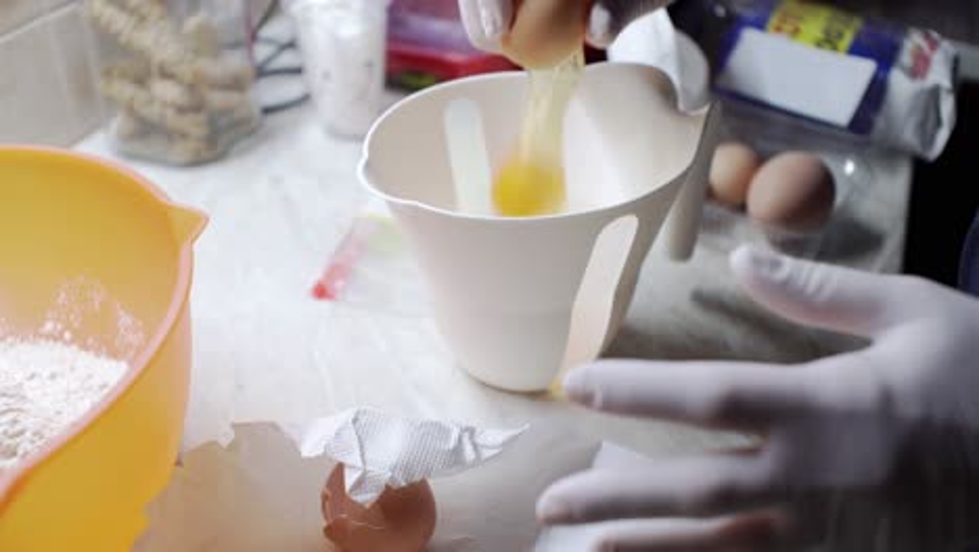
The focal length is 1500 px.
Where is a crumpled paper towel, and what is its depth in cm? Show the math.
Position in the image: (396, 448)
Edges: (298, 446), (515, 438)
Apparent size = √((515 − 298)² + (446 − 438)²) = 217 px
Real size ≈ 9.9 cm
Distance from the camera = focal length × real size ÷ apparent size = 1500 × 9.9 ÷ 217 = 68.4 cm
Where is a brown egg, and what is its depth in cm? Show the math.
Position in the image: (791, 193)
Edges: (747, 199), (833, 185)
Apparent size = √((833 − 747)² + (199 − 185)²) = 87 px
Real size ≈ 5.0 cm
Distance from the camera = focal length × real size ÷ apparent size = 1500 × 5.0 ÷ 87 = 86.2 cm
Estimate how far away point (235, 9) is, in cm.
94.5
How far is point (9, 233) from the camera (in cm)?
75.2
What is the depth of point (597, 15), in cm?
71.2
